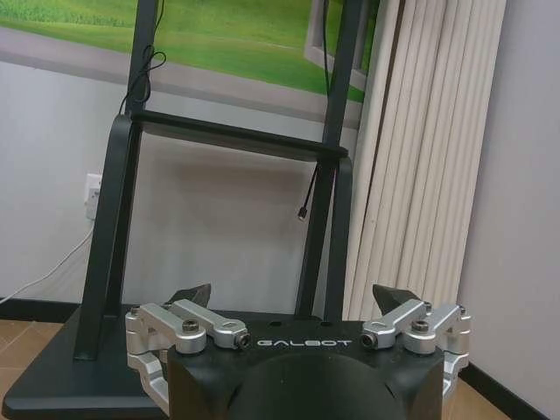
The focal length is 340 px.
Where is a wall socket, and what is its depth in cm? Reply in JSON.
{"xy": [94, 178], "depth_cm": 93.6}
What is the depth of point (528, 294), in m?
0.84
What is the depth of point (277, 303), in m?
1.08
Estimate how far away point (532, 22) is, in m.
0.92
